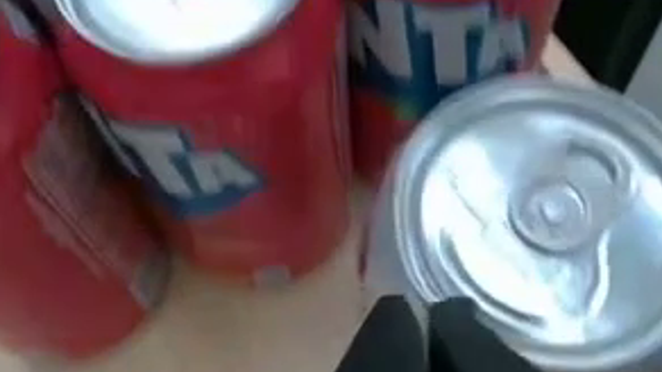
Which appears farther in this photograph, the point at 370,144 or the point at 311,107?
the point at 370,144

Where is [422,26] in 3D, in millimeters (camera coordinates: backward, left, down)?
(-176, -22, -38)

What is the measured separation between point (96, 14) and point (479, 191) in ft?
0.282

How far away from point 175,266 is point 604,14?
2.152ft

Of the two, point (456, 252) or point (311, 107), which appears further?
point (311, 107)

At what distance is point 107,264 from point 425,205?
0.356ft

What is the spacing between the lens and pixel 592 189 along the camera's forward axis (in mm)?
134

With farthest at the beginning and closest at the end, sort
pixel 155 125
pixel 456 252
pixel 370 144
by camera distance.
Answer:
1. pixel 370 144
2. pixel 155 125
3. pixel 456 252

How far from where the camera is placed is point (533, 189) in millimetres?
135

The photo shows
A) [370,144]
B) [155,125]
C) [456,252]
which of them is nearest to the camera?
[456,252]

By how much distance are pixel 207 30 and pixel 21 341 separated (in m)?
0.119

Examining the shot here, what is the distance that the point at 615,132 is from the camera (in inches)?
5.49

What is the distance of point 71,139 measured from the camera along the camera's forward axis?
0.173 m

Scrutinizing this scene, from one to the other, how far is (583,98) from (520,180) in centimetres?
2.2

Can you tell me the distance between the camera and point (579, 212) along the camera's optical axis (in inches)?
5.20

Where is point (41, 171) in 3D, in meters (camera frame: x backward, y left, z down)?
(-0.164, 0.063, -0.003)

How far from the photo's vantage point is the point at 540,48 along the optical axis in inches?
7.84

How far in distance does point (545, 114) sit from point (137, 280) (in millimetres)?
140

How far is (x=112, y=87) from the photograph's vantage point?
15.5cm

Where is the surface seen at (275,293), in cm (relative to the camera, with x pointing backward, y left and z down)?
(-25.1, 1.9, 3.7)

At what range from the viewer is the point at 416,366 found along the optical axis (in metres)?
0.080

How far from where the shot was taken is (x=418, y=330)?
0.090 m

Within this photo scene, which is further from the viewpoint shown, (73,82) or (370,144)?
(370,144)
